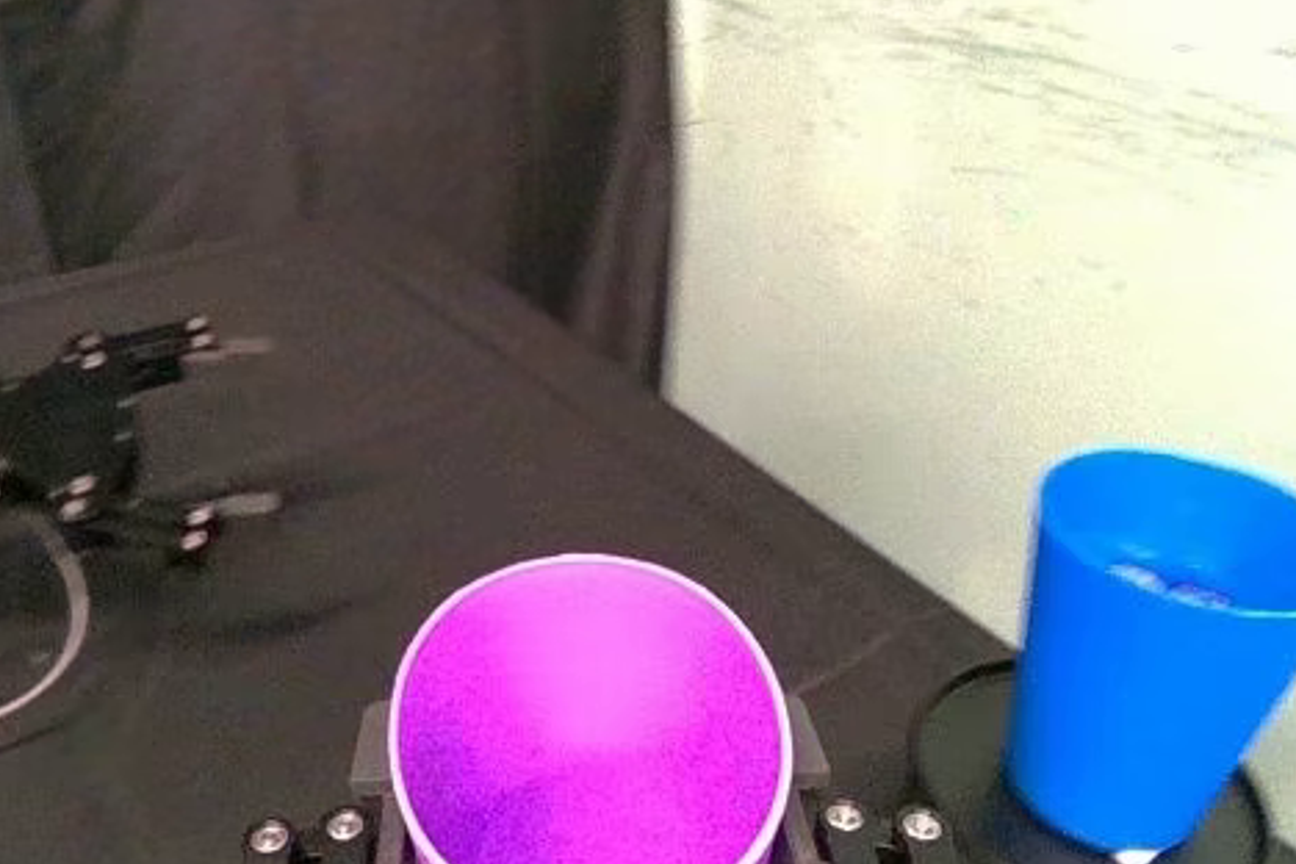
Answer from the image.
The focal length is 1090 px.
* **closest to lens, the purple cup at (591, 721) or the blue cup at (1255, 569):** the purple cup
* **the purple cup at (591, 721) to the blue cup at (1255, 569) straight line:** 7.3 inches
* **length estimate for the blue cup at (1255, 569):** 3.7 inches
